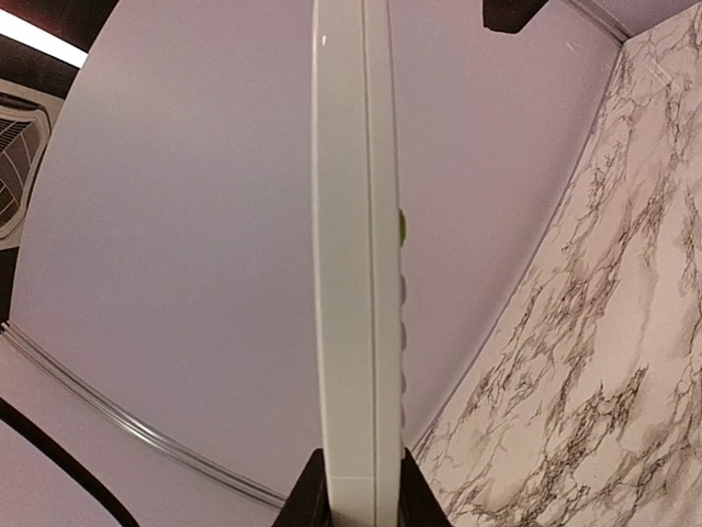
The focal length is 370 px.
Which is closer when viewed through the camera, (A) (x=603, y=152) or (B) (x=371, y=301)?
(B) (x=371, y=301)

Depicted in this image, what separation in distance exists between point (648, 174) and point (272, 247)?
572 millimetres

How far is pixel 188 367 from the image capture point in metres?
0.642

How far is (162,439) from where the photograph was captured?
664 mm

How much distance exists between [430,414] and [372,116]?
67.9 centimetres

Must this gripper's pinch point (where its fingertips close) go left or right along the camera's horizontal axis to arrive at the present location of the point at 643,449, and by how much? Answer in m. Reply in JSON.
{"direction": "right", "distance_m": 0.236}

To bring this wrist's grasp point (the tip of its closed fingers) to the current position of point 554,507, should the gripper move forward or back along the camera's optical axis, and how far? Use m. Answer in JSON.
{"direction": "forward", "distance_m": 0.179}

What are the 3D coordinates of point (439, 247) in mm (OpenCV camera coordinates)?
(136, -39, 610)

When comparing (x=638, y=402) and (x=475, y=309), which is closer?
(x=638, y=402)

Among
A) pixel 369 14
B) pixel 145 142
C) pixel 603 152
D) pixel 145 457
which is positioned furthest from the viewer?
pixel 145 457

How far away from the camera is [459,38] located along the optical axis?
55.0cm

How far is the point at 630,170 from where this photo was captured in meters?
0.396

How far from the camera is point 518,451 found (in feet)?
1.224

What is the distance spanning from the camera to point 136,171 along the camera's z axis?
57.3cm

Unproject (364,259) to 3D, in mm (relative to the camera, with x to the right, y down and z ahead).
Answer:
(1, -2, 67)

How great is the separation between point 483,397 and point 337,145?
0.528 meters

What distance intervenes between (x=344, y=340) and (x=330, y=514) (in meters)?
0.039

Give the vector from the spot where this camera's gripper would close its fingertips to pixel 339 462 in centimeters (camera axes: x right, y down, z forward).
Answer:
(-0.5, -1.4, -2.5)

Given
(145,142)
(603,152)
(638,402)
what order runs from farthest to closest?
(145,142), (603,152), (638,402)

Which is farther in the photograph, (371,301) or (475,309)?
(475,309)

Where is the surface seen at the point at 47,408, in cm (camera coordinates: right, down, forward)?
(-64.1, 28.4, 54.3)

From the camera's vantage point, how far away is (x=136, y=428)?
651 millimetres

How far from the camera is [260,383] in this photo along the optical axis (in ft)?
2.128

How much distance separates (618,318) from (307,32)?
62.8 centimetres

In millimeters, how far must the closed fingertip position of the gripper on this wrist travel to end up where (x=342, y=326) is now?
50

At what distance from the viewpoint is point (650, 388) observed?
244mm

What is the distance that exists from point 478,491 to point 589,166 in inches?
20.10
